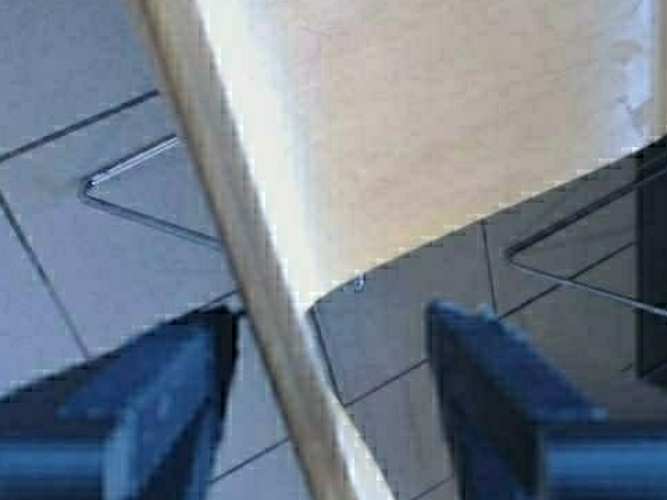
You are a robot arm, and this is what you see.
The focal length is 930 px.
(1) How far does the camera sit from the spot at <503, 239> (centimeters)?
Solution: 118.9
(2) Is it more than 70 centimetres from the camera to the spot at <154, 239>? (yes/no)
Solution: yes
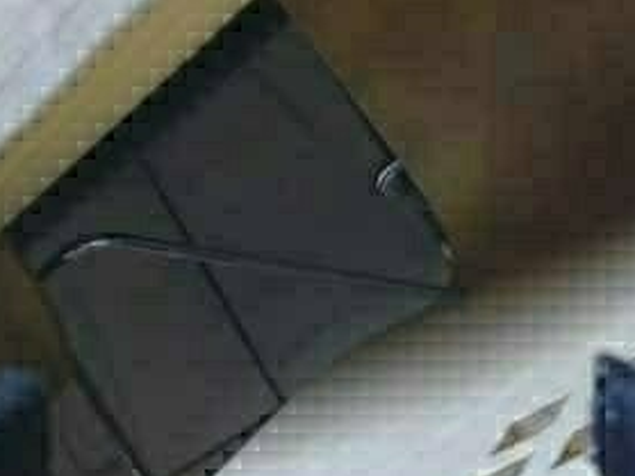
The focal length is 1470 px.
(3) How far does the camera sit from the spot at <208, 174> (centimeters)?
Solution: 132.2
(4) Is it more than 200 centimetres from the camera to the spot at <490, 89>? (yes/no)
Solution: no
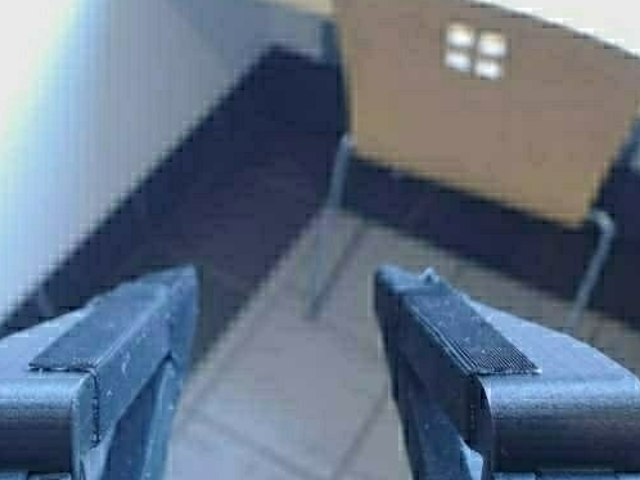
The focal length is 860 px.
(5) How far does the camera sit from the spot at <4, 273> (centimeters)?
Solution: 131.7
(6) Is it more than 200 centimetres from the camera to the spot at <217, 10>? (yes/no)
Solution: no
